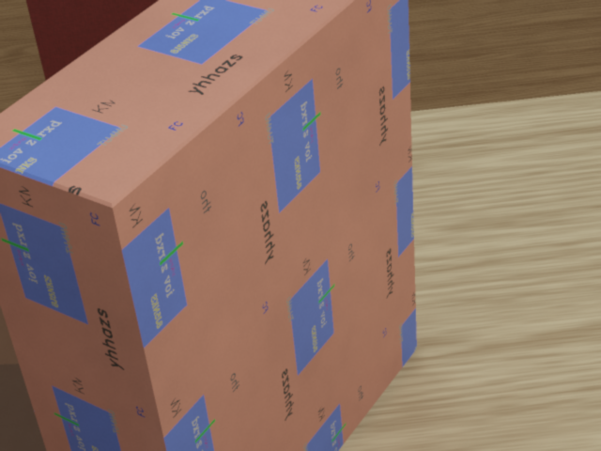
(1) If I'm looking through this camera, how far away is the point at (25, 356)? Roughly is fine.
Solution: Approx. 391 mm.
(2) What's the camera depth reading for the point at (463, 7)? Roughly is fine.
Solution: Approx. 2306 mm.
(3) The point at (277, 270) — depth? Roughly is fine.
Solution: Approx. 402 mm.
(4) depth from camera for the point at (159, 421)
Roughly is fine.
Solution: Approx. 366 mm.
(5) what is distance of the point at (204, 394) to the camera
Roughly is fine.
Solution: Approx. 384 mm.
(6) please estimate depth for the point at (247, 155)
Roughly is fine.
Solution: Approx. 365 mm.
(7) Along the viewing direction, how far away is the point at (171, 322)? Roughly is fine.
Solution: Approx. 355 mm.
